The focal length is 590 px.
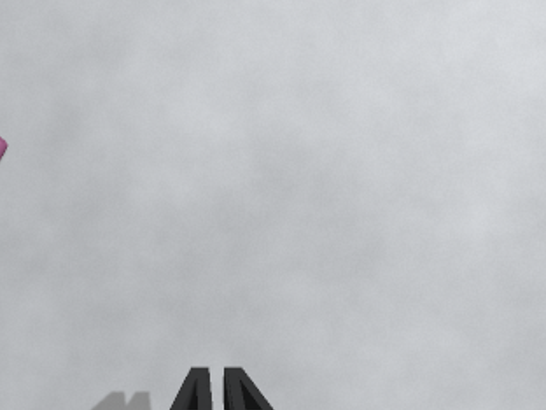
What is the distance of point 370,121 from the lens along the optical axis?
245mm

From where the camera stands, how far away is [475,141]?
246 mm

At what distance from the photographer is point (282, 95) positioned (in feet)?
0.798

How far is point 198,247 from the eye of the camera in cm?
24.2

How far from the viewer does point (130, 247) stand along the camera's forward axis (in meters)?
0.241

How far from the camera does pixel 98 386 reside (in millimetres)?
240

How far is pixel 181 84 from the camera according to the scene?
24.2 cm

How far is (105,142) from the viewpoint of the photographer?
0.240m
